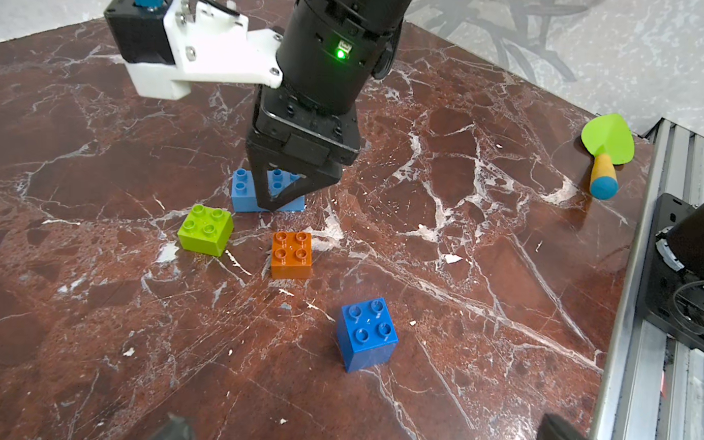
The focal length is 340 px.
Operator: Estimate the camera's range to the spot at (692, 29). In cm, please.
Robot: 48 cm
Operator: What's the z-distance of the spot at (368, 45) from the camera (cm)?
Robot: 20 cm
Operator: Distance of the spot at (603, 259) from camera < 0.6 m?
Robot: yes
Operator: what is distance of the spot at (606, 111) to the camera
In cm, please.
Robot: 60 cm
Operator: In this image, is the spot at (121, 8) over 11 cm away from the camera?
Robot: yes
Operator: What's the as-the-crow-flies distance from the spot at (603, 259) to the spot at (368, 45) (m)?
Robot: 0.32 m
